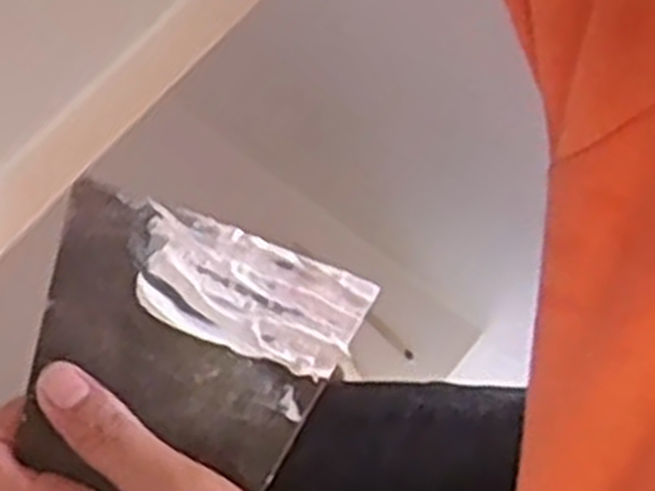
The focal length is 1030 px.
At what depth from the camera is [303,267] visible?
36.6 centimetres

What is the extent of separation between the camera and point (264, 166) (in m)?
1.075

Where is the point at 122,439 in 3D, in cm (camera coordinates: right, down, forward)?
(-6.3, 5.9, 31.9)

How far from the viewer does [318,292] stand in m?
0.366

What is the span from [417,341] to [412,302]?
1.59 inches

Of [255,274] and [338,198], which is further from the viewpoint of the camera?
[338,198]

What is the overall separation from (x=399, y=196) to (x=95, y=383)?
736 millimetres

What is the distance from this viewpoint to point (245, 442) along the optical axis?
1.141ft

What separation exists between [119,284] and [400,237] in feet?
2.427

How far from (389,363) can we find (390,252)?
0.118 meters

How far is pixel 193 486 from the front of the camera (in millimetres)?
313

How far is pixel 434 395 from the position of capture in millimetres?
607

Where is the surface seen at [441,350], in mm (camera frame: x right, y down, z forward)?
(118, 108, 1080)

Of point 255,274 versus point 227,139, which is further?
point 227,139

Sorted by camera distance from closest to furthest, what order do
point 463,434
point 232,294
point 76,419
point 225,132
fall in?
point 76,419, point 232,294, point 463,434, point 225,132

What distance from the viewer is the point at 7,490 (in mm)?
317

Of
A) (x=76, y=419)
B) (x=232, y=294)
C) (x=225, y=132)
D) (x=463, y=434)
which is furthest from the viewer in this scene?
(x=225, y=132)

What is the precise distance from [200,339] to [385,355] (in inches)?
27.76

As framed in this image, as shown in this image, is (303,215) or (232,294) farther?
(303,215)

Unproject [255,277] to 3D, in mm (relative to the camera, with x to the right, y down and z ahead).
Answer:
(-25, 11, 361)

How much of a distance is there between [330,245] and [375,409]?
1.664ft

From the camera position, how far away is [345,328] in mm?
366

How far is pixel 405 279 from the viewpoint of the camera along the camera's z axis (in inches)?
42.94
